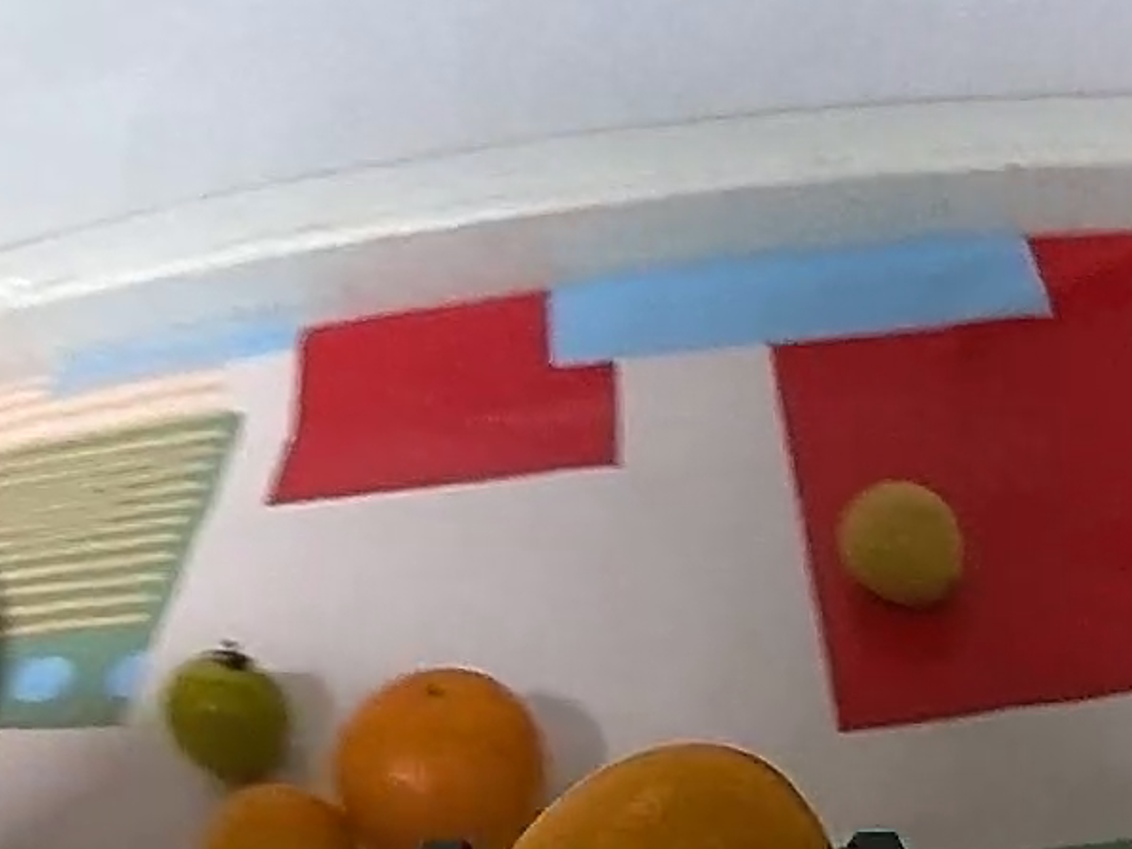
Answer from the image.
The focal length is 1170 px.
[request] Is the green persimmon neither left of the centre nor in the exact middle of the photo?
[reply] no
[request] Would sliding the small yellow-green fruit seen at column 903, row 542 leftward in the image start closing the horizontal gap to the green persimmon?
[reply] yes
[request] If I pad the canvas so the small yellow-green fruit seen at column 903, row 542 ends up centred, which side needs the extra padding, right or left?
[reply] right
